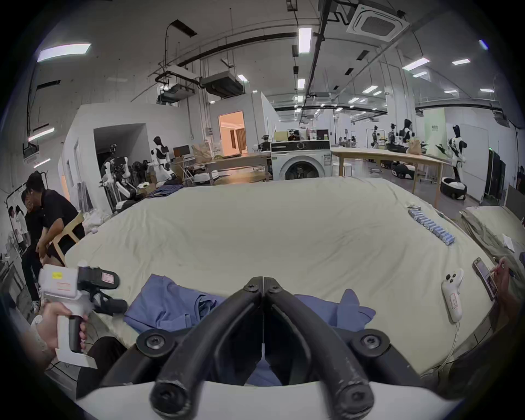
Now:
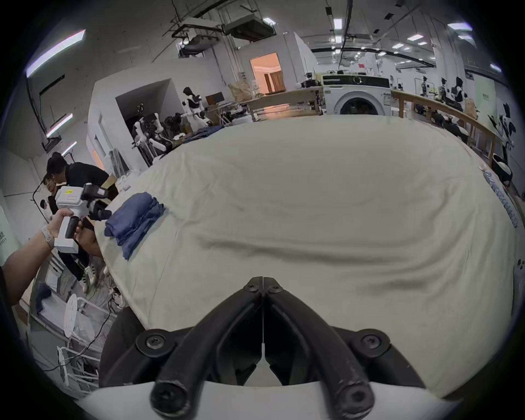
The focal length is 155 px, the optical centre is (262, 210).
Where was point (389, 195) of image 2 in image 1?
[281, 255]
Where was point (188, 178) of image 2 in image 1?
[147, 237]
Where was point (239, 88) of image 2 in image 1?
[200, 150]
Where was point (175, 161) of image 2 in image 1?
[138, 217]
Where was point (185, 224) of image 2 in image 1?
[144, 272]
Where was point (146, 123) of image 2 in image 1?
[116, 165]
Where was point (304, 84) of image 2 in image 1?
[260, 146]
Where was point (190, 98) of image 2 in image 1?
[159, 148]
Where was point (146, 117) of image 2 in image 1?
[117, 160]
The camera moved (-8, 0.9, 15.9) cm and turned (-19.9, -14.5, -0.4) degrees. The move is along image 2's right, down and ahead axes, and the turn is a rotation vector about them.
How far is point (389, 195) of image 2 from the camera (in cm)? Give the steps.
Same point in image 1: (281, 255)
Lens distortion: too large to triangulate
Estimated depth ≈ 21.4 cm
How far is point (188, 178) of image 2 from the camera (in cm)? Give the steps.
Same point in image 1: (147, 237)
Lens distortion: too large to triangulate
Estimated depth ≈ 46.6 cm
